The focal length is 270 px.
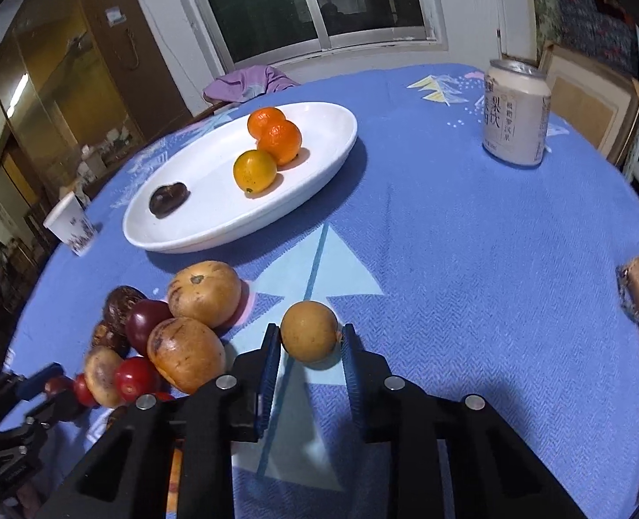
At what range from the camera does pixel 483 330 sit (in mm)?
116

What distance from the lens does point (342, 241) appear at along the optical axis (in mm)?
180

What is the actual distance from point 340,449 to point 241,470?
0.05 meters

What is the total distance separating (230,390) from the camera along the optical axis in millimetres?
71

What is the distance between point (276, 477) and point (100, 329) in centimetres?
17.2

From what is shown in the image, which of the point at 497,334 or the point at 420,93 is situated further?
the point at 420,93

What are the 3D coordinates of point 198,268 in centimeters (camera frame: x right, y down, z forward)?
(-7.4, 0.5, 15.4)

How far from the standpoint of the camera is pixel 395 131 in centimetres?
26.5

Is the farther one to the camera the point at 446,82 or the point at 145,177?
the point at 145,177

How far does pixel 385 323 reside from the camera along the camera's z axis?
0.14 meters

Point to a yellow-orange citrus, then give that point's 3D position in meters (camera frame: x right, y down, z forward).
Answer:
[255, 171], at (-0.052, -0.072, 0.209)

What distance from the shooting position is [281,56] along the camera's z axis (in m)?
1.12

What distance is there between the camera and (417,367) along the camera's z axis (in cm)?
11.5

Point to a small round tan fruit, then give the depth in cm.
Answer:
[308,333], 11.2 cm

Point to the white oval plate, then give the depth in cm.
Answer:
(205, 240), 16.7 cm

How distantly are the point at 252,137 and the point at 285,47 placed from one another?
4.038 ft

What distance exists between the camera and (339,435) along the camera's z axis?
103mm

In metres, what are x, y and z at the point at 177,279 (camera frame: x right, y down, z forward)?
(-0.087, 0.012, 0.150)

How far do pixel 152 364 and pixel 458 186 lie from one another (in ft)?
0.81

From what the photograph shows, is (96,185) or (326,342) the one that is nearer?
(326,342)
